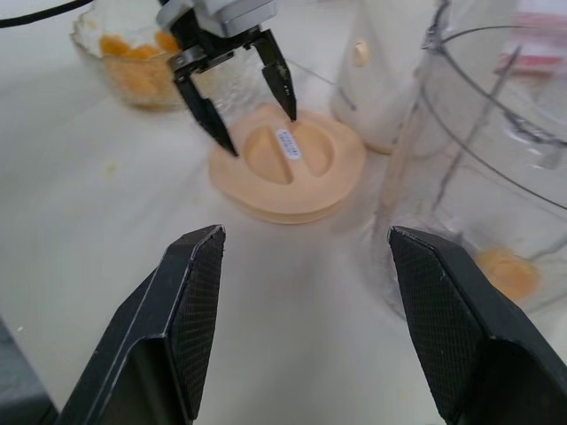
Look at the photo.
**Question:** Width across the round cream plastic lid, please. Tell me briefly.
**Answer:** 12.3 cm, roughly.

